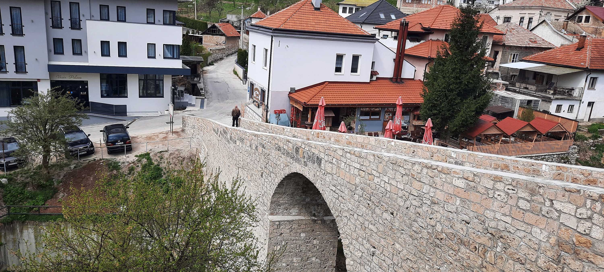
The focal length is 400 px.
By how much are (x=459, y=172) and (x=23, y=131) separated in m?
18.8

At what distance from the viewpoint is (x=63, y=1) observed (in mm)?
24453

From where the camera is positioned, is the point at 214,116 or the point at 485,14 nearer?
the point at 214,116

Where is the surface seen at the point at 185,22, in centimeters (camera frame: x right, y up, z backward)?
(-1633, 1599, -5594)

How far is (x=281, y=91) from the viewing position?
66.7 ft

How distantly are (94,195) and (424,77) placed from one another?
1774 cm

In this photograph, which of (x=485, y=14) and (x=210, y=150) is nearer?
(x=210, y=150)

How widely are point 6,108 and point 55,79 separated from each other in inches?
125

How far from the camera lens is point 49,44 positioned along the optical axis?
2472 cm

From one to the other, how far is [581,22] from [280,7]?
40.7 meters

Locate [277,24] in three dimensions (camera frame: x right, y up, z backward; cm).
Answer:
(-123, 563, -2012)

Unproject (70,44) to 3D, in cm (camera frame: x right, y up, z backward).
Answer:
(-1463, 579, -2514)

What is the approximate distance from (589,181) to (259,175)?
28.5 ft

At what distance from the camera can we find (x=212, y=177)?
59.2 feet

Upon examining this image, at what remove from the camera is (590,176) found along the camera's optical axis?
6379 mm

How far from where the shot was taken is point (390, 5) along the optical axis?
4238 cm

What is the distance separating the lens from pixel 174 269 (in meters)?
8.20

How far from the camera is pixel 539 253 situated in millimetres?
4965

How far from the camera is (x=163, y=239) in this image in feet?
26.7

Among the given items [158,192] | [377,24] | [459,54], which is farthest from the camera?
[377,24]

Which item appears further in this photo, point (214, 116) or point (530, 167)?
point (214, 116)

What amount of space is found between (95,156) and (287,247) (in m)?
12.4

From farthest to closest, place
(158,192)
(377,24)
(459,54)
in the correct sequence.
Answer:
(377,24), (459,54), (158,192)
